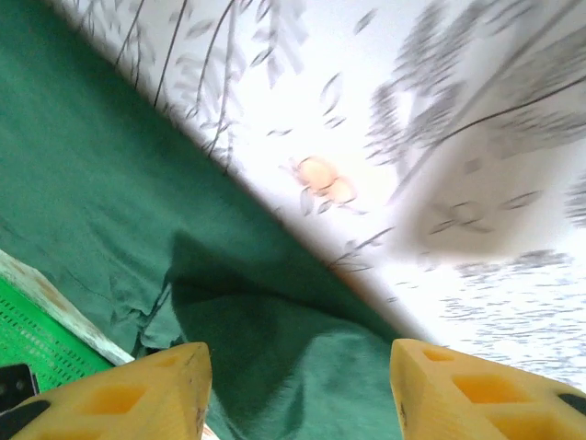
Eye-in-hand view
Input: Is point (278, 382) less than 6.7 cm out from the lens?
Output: No.
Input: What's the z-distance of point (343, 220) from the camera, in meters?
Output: 0.099 m.
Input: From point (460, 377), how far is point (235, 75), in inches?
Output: 3.2 in.
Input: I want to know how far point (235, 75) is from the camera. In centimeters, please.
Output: 8.4 cm.
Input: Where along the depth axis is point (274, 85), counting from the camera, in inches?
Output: 3.2 in.
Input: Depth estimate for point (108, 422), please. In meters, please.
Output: 0.058 m.
